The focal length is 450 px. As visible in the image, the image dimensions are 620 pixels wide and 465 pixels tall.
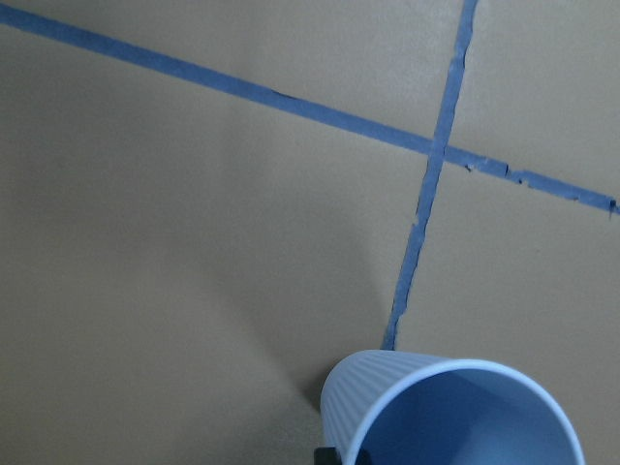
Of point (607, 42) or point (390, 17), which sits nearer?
point (390, 17)

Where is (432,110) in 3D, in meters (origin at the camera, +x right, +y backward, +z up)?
(0.073, -0.268, 0.074)

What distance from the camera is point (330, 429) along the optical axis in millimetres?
205

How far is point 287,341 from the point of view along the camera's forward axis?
0.253 meters

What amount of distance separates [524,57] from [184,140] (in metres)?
0.213

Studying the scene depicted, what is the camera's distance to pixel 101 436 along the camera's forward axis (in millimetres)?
235

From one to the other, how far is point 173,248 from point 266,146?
0.075 meters

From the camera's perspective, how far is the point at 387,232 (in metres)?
0.263

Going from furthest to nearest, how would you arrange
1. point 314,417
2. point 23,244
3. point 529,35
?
point 529,35 > point 314,417 > point 23,244

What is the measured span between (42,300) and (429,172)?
223 mm

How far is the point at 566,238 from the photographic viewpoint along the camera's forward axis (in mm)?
285

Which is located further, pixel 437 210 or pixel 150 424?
pixel 437 210

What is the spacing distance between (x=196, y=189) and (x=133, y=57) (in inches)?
2.99

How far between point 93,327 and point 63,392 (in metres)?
0.036

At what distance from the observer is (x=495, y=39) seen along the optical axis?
276mm

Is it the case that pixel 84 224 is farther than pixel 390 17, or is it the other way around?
pixel 390 17

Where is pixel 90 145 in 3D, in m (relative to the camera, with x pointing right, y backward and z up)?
(-0.114, -0.234, 0.046)

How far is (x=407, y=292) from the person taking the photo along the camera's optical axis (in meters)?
0.266

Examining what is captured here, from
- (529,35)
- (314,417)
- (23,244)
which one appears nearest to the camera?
(23,244)

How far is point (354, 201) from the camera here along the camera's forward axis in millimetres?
259

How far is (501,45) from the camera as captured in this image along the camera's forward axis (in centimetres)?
27.7

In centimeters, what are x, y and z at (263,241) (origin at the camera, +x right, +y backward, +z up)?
(-2.6, -25.0, -0.4)

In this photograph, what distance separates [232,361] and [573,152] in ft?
0.806
